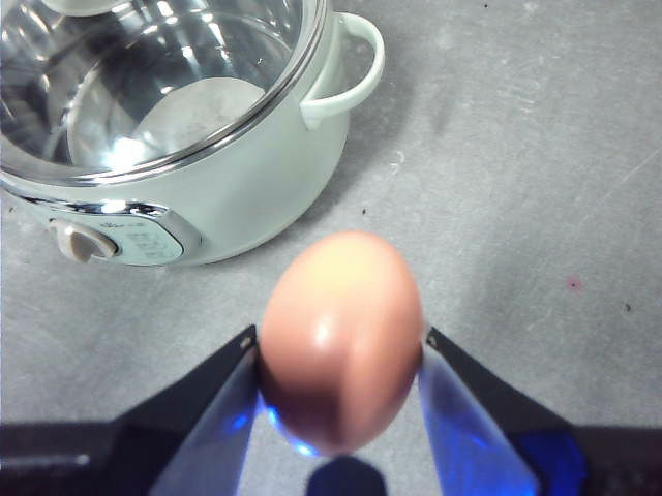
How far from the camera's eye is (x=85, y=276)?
37.1cm

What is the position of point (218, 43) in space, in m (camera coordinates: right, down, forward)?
(-0.100, -0.168, 0.387)

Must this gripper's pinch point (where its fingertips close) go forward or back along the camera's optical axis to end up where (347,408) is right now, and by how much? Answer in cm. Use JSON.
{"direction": "back", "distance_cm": 3.1}

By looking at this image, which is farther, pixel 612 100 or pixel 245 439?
pixel 612 100

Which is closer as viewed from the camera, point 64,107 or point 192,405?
point 192,405

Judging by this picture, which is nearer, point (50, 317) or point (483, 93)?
point (50, 317)

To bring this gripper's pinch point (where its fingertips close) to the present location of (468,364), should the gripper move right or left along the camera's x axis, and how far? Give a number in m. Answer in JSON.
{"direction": "right", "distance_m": 0.029}

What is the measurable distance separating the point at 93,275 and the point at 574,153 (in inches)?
15.45

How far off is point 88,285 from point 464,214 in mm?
299

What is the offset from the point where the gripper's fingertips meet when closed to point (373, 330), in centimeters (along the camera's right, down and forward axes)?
(0.8, -0.7, -2.9)

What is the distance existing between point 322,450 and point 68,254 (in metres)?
0.237

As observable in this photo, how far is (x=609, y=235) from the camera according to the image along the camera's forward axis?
34.3 centimetres

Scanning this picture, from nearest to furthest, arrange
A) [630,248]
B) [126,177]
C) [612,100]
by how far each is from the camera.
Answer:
1. [126,177]
2. [630,248]
3. [612,100]

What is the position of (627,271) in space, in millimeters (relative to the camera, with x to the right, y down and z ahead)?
(203, 18, 331)

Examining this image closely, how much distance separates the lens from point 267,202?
30.1 centimetres

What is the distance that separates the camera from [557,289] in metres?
0.331

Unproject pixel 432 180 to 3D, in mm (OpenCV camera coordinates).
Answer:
(75, -53, 375)

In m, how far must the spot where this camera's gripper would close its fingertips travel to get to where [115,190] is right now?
0.169

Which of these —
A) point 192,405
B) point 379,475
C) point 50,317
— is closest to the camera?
point 192,405

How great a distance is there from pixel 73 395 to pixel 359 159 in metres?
0.279

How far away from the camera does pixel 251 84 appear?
39.0cm

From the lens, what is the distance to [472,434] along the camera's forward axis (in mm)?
90

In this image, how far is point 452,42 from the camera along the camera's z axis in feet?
1.407

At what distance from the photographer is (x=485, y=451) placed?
8.4cm

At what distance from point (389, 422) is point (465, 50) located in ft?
1.298

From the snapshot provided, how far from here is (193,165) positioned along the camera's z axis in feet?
0.799

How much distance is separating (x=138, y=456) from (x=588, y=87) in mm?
438
